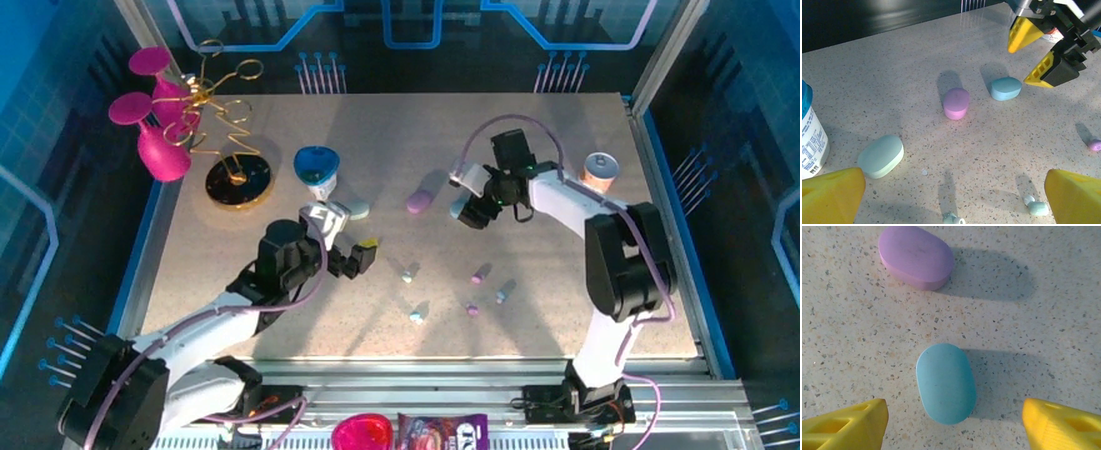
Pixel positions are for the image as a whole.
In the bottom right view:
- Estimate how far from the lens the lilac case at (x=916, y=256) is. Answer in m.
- About 0.137 m from the camera.
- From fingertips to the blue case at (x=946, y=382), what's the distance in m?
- approx 0.037 m
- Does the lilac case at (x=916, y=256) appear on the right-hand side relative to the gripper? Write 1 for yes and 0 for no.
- 0
